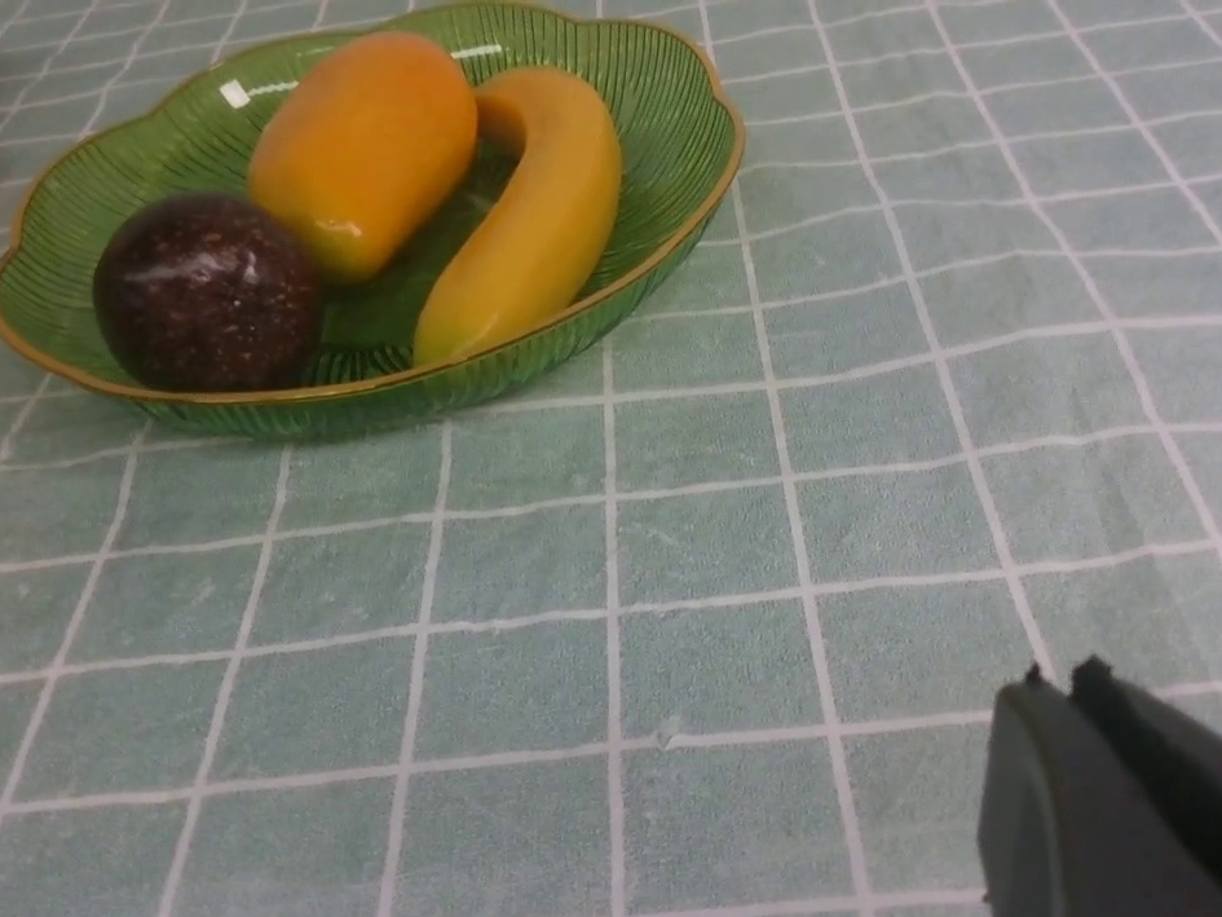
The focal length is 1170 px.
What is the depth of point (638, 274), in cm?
32.8
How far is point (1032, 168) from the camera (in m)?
0.41
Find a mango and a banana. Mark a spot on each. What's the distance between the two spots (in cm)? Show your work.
Mango: at (361, 157), depth ≈ 37.7 cm
Banana: at (523, 263), depth ≈ 33.8 cm
Difference in the image plane ≈ 6.8 cm
Depth difference = 37.7 - 33.8 = 3.9 cm
Straight-line distance = √(difference in the image plane² + depth difference²) = √(6.8² + 3.9²) = 7.8 cm
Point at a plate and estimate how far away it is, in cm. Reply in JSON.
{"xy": [177, 150], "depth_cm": 44.9}
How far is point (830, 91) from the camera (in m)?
0.47
